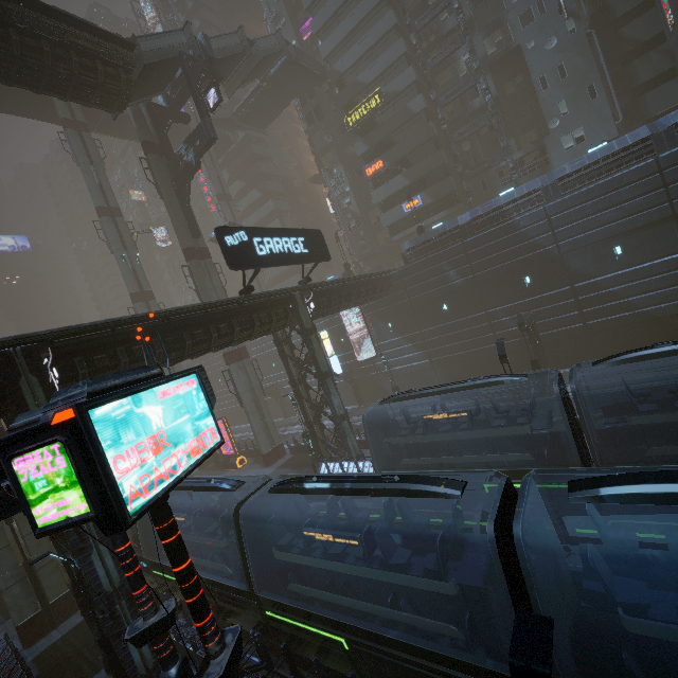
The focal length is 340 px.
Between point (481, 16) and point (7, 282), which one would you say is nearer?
point (481, 16)

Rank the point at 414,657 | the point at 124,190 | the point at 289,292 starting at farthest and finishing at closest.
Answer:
1. the point at 124,190
2. the point at 289,292
3. the point at 414,657

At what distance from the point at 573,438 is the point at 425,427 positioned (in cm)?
521

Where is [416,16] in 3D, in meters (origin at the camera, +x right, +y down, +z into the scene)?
(8.35, -34.61, 36.38)

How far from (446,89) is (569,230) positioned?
23.9 metres

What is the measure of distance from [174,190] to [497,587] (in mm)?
31888

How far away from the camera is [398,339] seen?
1291 inches

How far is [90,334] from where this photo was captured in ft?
39.3

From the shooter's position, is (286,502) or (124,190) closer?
(286,502)

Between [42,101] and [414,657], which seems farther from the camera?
[42,101]

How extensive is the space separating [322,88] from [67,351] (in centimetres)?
4715

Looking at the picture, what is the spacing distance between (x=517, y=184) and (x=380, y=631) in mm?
37308

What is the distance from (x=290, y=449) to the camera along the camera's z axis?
96.1ft

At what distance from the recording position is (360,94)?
128 ft

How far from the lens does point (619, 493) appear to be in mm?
5496

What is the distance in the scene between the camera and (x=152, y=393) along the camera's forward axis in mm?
4949

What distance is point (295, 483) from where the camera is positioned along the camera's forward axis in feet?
33.4

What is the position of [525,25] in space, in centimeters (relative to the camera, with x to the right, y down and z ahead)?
(1755, -2938, 3181)

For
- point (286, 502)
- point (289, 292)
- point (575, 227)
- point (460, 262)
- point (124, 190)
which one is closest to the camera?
point (286, 502)

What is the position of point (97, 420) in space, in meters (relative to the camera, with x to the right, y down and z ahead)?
(-2.81, 0.94, 3.95)

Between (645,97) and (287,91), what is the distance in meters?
36.6

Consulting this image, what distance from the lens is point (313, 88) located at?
43.5 m

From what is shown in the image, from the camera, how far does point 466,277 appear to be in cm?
2816
